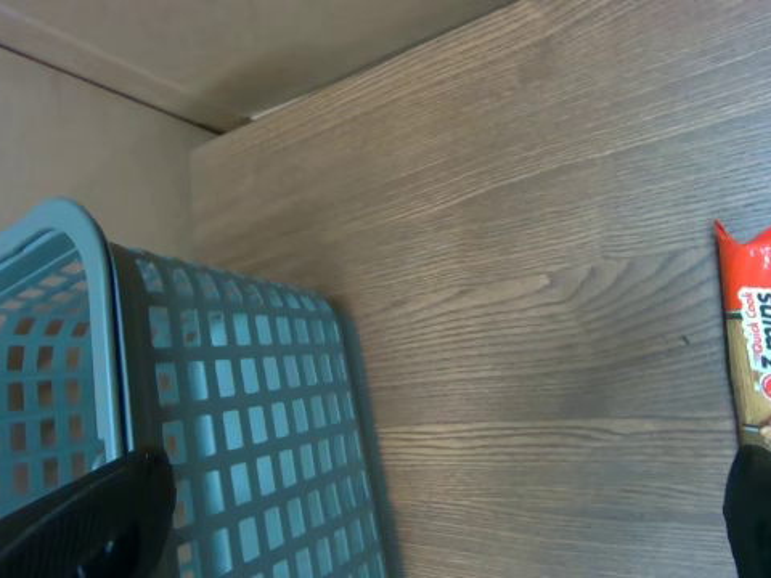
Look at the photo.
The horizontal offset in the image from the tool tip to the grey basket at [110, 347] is 180 millimeters left.
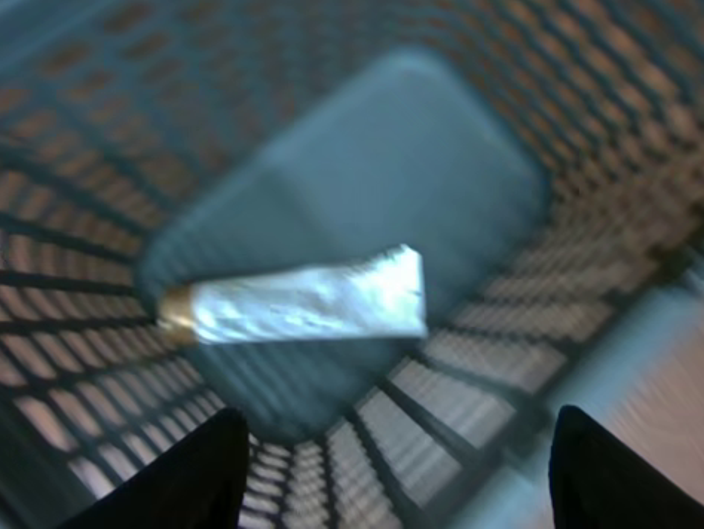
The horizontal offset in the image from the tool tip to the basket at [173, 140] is 140 millimeters left.
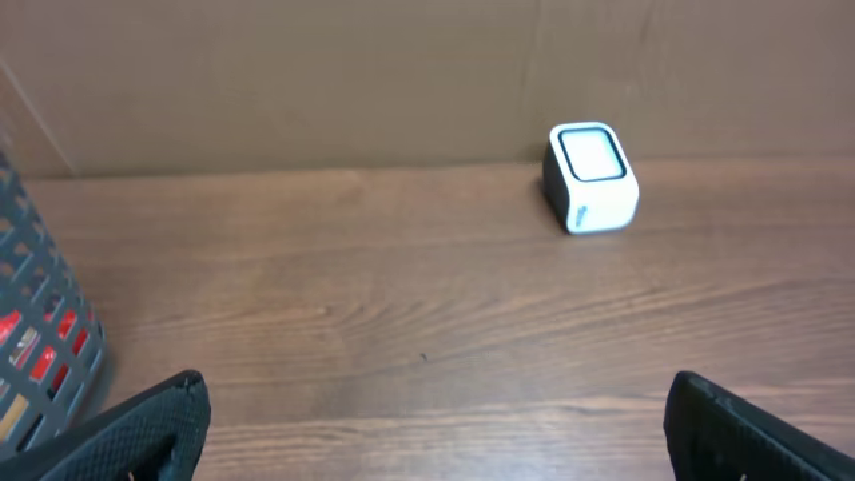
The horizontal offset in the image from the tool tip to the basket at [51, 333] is 283 millimeters left.
